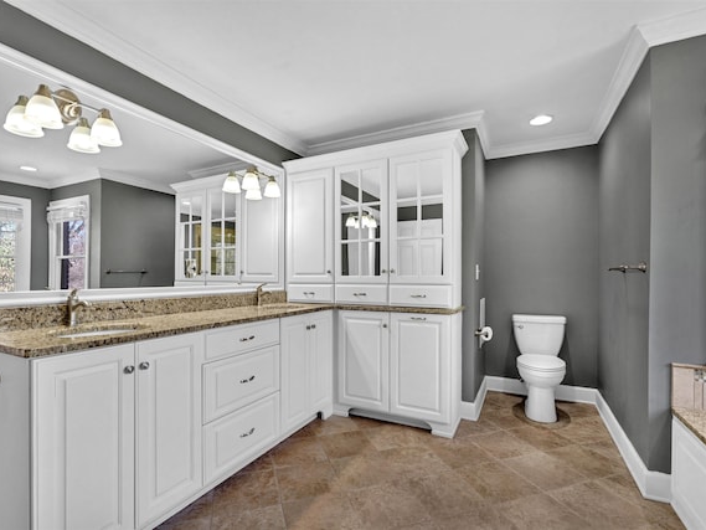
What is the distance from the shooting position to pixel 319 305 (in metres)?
2.90

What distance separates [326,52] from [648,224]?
1992mm

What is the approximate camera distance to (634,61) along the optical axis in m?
2.15

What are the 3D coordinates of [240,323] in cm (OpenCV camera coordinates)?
(-64, 33, 207)

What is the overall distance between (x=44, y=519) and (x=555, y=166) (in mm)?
4162

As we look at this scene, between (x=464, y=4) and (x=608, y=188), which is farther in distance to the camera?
(x=608, y=188)

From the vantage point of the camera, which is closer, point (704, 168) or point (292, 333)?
point (704, 168)

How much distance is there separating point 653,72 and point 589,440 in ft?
7.69

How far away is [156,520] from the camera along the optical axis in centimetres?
160

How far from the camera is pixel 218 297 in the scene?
8.77 ft

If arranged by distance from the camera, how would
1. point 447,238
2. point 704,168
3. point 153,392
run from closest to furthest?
point 153,392
point 704,168
point 447,238

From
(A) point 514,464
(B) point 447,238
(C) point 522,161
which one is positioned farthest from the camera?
(C) point 522,161

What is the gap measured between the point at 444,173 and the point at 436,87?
0.58 meters

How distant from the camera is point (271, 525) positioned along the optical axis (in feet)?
5.60

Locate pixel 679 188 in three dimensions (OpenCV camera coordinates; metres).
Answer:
(1.65, -0.39, 1.92)

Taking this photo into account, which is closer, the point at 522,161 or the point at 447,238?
the point at 447,238

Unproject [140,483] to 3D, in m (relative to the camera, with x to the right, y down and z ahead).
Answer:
(-0.89, 0.92, 1.52)

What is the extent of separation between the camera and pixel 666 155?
1.94 meters

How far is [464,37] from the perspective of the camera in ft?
6.51

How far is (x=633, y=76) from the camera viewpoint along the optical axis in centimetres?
225

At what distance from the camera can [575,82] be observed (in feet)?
8.14

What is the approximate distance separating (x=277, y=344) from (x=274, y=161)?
167 centimetres

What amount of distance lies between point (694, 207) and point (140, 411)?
277 cm
